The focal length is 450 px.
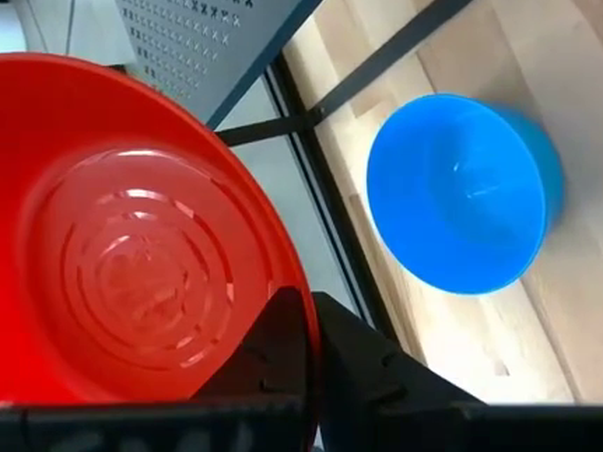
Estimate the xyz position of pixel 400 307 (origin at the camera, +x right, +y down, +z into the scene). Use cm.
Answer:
(8.3, 6.9, 39.0)

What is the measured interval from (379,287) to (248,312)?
29.0 centimetres

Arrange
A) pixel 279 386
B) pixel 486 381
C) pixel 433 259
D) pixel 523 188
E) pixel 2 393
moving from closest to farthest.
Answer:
pixel 279 386, pixel 2 393, pixel 523 188, pixel 433 259, pixel 486 381

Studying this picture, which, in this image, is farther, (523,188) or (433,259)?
(433,259)

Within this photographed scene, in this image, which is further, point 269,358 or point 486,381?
point 486,381

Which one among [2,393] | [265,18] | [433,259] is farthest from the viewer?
[433,259]

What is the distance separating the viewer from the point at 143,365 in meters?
0.14

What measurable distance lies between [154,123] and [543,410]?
10.0cm

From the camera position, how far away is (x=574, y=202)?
258 mm

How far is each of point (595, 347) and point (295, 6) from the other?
0.822 ft

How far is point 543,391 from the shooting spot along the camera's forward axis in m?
0.31

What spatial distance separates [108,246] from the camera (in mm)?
132

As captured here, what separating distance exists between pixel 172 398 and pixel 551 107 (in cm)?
24.0

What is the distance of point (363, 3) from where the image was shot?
0.33m

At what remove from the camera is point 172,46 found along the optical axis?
28.9 centimetres

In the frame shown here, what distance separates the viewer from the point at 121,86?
0.09 metres

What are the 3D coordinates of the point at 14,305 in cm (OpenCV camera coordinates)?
(-8.8, 2.5, 13.2)

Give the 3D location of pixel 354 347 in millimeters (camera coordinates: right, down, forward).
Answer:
(9, 20, 76)

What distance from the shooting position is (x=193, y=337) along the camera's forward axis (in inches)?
5.26

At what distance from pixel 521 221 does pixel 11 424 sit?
0.964 feet

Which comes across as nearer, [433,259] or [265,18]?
[265,18]

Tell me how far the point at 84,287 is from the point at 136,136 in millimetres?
51

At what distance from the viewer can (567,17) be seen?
9.27 inches
